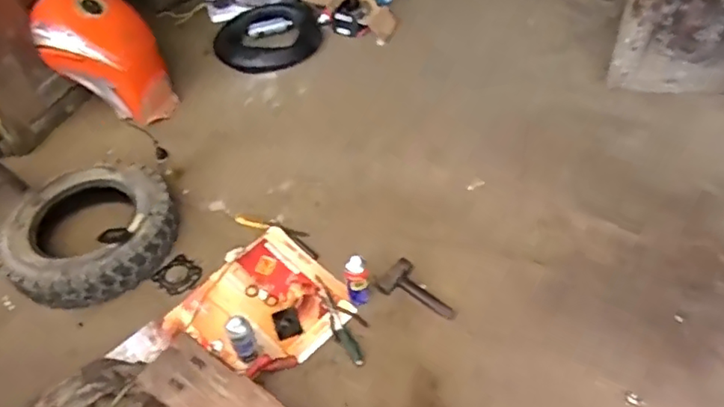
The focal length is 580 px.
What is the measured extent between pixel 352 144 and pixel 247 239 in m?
0.485

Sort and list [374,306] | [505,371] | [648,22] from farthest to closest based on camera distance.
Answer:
[648,22]
[374,306]
[505,371]

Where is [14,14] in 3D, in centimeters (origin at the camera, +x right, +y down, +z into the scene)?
(-125.0, -67.9, 209.3)

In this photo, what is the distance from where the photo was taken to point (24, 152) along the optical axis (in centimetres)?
227.5

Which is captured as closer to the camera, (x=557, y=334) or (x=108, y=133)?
(x=557, y=334)

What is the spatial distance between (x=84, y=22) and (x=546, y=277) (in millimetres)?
1814

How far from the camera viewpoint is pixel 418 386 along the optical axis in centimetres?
148.8

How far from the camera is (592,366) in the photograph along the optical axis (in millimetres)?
1503

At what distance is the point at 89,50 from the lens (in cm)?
215.0

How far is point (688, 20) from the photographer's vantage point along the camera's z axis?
7.033 ft

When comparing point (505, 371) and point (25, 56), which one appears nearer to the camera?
point (505, 371)

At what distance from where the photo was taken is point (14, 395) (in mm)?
1678

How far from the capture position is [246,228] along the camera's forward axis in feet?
6.230

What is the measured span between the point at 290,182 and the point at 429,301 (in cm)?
68.0

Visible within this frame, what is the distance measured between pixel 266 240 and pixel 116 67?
93.9 cm

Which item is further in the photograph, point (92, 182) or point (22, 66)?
point (22, 66)

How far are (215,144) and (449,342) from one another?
1.100 meters

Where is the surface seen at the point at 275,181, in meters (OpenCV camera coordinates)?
(-0.304, -0.078, 2.048)

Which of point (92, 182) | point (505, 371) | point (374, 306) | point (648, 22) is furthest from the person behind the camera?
point (648, 22)

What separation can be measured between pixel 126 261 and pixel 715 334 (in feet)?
5.386

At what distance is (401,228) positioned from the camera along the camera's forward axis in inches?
78.38

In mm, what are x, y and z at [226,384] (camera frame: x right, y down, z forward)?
(-282, 375, 1208)

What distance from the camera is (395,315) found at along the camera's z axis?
5.375 ft
